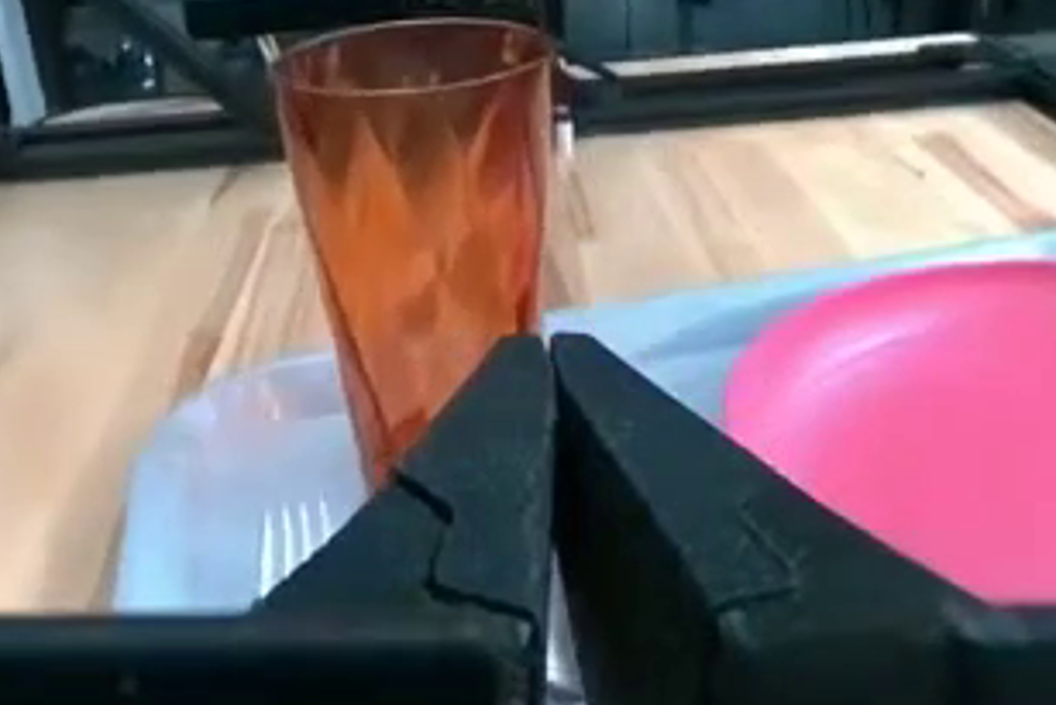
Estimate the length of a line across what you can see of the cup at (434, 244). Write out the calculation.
Actual span: about 7.1 cm
Opposite edges: (318, 268), (547, 222)
Apparent span = sqrt((547 - 318)^2 + (268 - 222)^2) = 234 px
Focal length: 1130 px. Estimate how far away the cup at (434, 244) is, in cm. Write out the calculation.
Distance = focal length * actual span / apparent span = 1130 * 7.1 / 234 = 34.3 cm
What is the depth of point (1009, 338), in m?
0.44
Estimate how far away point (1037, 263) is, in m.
0.45
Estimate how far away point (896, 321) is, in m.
0.44
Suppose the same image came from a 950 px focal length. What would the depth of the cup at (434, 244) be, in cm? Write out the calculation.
Distance = focal length * actual span / apparent span = 950 * 7.1 / 234 = 28.8 cm
